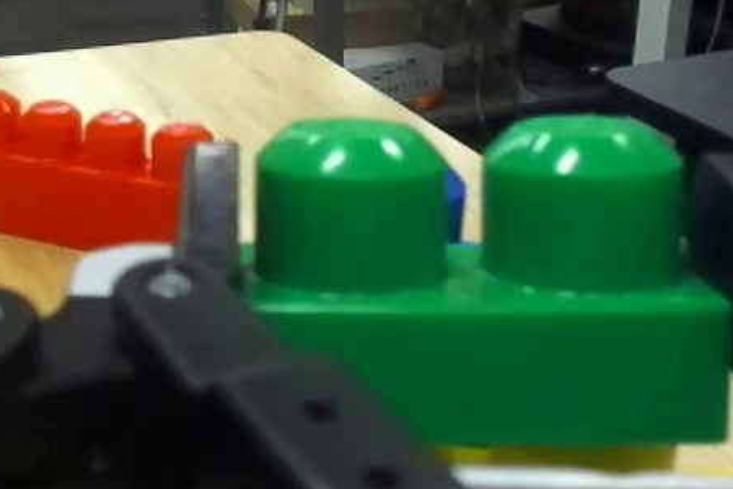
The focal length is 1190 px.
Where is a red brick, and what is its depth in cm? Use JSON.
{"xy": [61, 189], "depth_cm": 52.3}
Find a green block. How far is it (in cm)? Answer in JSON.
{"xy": [492, 369], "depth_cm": 14.6}
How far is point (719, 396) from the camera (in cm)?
14.7
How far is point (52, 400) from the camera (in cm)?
11.2
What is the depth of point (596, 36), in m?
3.25
